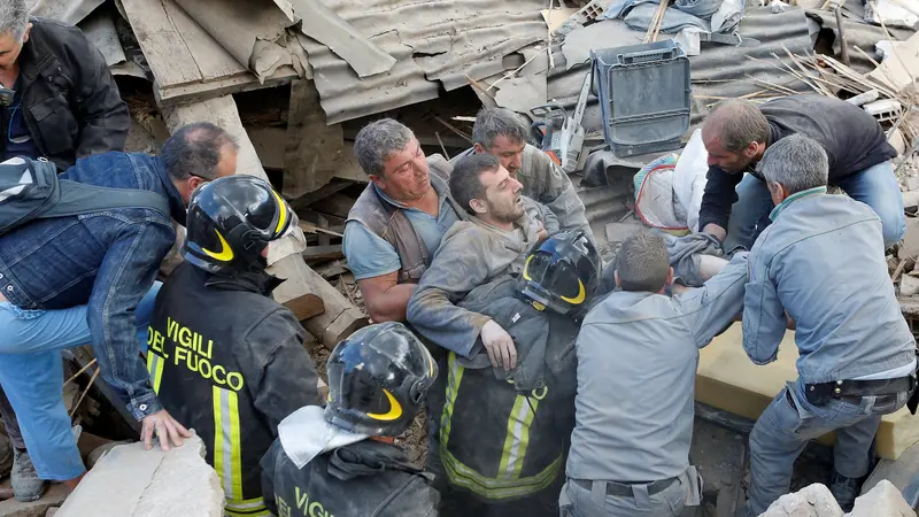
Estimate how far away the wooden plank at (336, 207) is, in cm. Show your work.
Endpoints: (312, 205), (347, 214)
Actual span ≈ 32.1 cm
Span in the image = √((347 - 312)² + (214 - 205)²) = 36 px
Focal length ≈ 770 px
Distance from the camera = focal length · actual span / span in the image = 770 · 32.1 / 36 = 686.6 cm
